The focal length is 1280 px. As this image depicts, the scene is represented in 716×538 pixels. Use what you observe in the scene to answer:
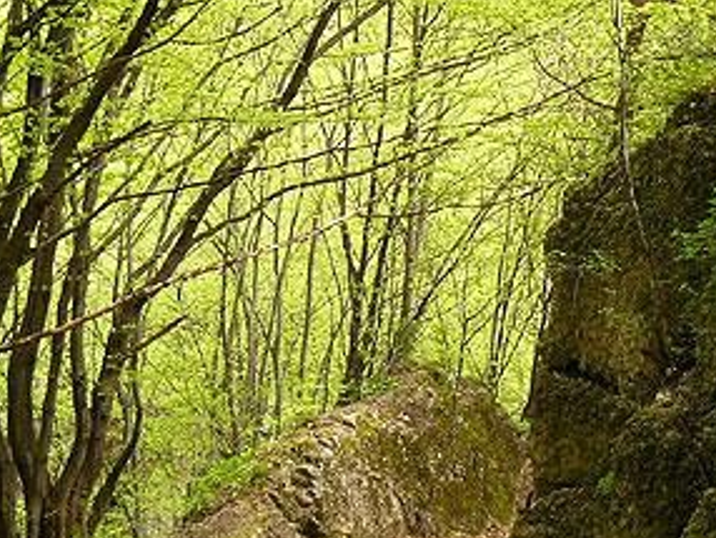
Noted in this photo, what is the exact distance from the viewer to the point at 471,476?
1948cm

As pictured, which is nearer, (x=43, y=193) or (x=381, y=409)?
(x=43, y=193)

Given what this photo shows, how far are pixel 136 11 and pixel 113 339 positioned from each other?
587 cm

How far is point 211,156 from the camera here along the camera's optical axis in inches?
604

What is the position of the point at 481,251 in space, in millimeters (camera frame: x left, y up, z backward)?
(-2416, 342, -24901)

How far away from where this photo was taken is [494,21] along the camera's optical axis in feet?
47.6

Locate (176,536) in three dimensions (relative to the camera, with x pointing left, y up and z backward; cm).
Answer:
(240, -354, -1703)

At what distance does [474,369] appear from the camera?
27.0 m

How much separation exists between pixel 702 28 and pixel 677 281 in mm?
3861

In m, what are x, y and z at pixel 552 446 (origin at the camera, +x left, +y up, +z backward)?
(-1.80, -1.65, -11.87)

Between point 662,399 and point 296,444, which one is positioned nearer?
point 662,399

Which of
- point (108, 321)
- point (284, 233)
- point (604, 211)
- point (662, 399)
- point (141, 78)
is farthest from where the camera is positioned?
point (284, 233)

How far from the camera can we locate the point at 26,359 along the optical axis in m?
12.5

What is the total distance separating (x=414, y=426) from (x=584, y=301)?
24.2ft

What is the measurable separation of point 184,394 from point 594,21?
1174 cm

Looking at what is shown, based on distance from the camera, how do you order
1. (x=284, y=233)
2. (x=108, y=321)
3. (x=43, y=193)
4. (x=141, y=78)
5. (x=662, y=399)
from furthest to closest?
(x=284, y=233) > (x=108, y=321) > (x=141, y=78) > (x=662, y=399) > (x=43, y=193)

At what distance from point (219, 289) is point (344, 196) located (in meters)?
4.70

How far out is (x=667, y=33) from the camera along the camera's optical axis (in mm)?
14018

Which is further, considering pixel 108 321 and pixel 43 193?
pixel 108 321

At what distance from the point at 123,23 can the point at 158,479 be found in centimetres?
2095

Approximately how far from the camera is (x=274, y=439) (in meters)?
18.9

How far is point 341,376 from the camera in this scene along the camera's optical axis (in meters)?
23.3

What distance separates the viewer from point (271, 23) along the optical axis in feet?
58.2
